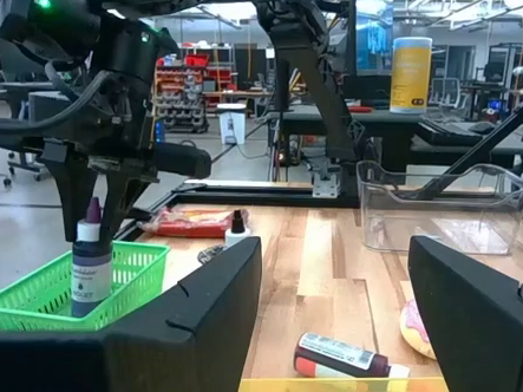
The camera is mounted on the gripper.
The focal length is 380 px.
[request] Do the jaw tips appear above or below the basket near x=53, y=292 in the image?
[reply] The jaw tips appear above the basket near x=53, y=292 in the image.
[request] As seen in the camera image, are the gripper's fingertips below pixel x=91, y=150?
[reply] Yes.
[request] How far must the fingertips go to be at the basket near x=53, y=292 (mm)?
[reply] Looks like 410 mm.
